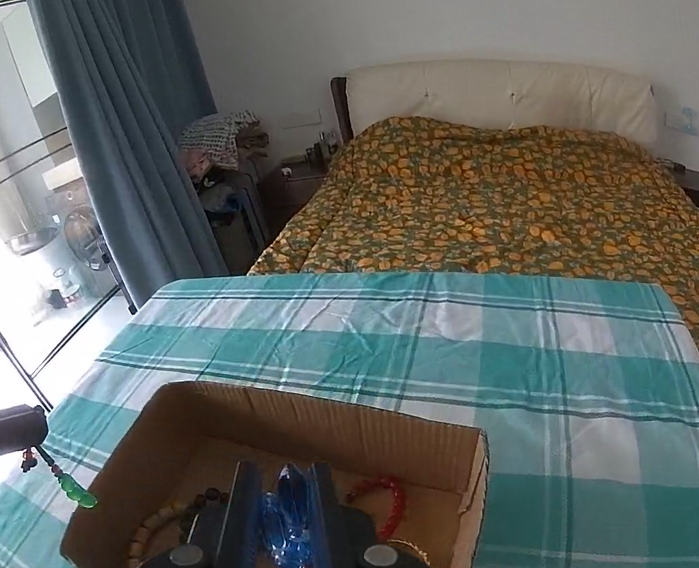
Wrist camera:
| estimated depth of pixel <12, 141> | 7.2 feet. |
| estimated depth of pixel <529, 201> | 5.0 feet. |
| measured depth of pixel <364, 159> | 6.4 feet. |
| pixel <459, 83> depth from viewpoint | 6.2 feet. |
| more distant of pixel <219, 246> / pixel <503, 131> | Pixel <219, 246>. |
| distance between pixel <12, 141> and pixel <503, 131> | 10.3 feet. |
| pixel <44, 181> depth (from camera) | 7.3 feet. |
